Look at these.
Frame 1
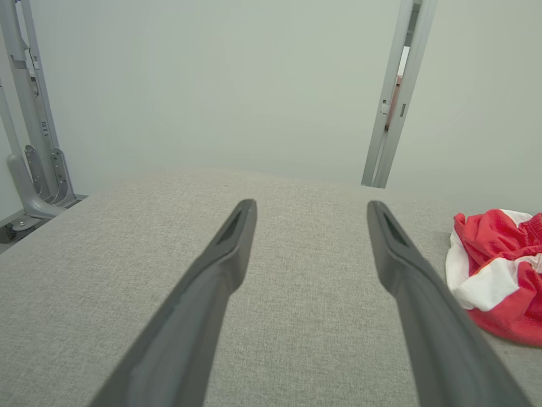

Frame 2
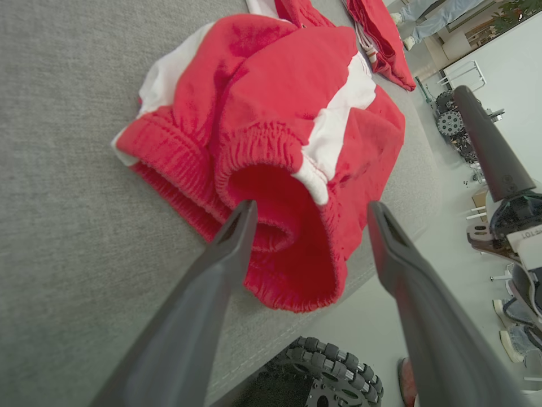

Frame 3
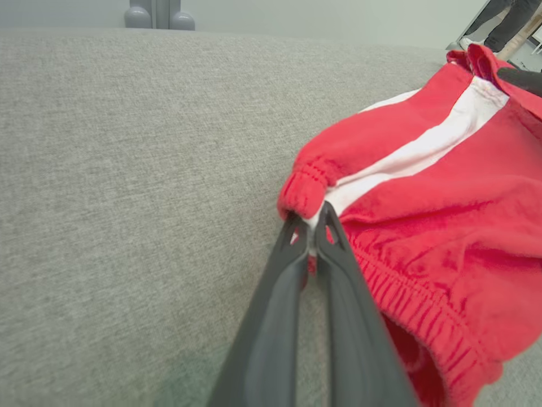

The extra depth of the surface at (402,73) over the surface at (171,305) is 19.0 cm.
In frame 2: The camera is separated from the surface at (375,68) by 37.4 cm.
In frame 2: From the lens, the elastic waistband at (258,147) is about 10.7 cm away.
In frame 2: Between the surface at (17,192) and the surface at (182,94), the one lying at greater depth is the surface at (182,94).
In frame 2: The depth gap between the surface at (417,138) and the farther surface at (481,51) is 272.3 cm.
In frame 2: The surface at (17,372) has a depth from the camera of 9.6 cm.
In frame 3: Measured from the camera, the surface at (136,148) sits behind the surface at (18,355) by 5.3 cm.
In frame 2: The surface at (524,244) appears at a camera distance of 14.8 cm.
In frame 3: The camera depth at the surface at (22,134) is 13.7 cm.
